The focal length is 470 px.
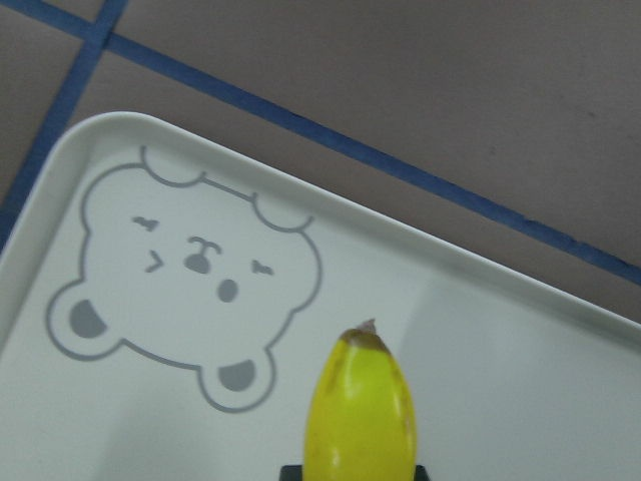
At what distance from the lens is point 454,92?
268 mm

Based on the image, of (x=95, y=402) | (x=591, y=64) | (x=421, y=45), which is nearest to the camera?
(x=95, y=402)

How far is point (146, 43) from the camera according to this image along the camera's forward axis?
0.231 metres

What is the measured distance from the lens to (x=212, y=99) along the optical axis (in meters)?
0.235

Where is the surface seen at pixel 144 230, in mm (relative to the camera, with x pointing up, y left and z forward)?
(6, 82, 217)

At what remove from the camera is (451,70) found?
269mm

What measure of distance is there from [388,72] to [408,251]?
101mm

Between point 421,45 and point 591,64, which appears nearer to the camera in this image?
point 421,45

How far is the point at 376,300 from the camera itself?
240mm

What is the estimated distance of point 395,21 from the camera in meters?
0.265

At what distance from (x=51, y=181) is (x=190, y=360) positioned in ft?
0.334

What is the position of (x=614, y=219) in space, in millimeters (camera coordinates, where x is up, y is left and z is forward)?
(14, -178, 283)

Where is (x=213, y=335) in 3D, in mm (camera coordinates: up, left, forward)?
(-43, 50, 218)

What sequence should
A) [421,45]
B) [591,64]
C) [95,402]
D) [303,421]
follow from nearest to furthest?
[95,402]
[303,421]
[421,45]
[591,64]

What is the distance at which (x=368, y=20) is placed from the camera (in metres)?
0.261

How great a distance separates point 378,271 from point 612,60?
21.2 centimetres

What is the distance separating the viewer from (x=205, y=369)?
21.5cm

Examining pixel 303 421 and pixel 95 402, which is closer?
pixel 95 402

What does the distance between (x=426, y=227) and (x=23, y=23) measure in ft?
0.731

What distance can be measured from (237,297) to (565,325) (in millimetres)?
183

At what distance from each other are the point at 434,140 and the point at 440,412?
0.146 m

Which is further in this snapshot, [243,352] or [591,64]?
[591,64]

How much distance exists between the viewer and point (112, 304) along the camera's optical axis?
210 mm
